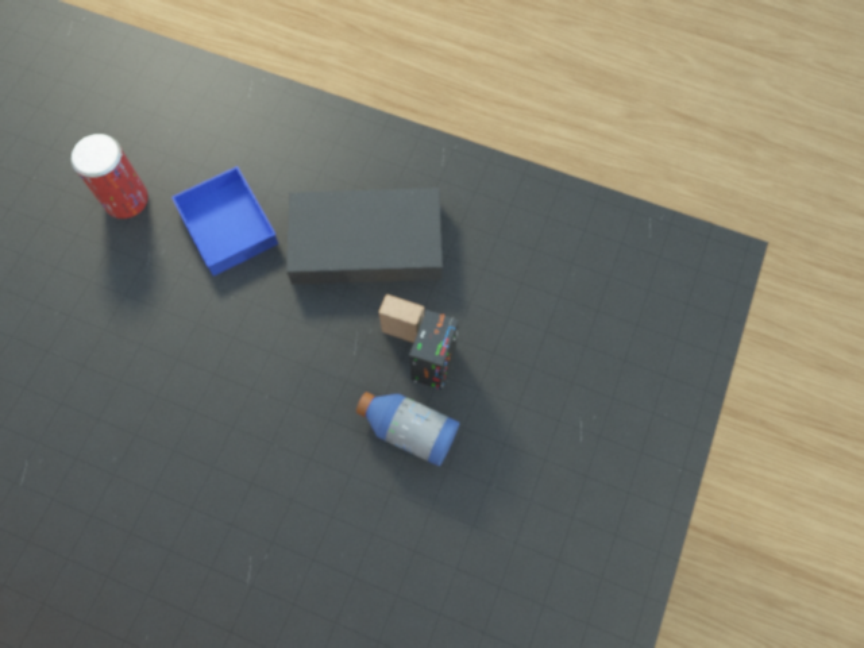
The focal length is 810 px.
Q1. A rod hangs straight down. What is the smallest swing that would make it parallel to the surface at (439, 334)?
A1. 90°

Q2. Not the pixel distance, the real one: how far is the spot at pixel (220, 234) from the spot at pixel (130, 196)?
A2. 13.3 cm

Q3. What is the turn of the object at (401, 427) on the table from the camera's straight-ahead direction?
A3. 64°

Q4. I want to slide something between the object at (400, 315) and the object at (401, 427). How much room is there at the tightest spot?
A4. 8.5 cm

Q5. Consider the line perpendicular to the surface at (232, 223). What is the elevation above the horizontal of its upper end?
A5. 90°

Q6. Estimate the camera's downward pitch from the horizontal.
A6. 68°

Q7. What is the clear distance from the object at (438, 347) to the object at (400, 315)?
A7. 0.9 cm

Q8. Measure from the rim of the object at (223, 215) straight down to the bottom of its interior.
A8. 2.9 cm

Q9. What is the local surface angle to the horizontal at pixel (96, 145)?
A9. 0°

